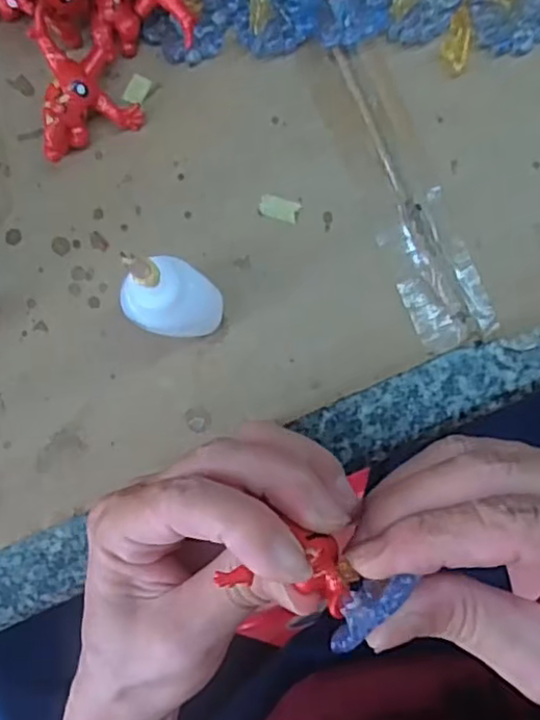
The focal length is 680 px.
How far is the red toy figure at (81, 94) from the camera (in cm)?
25.5
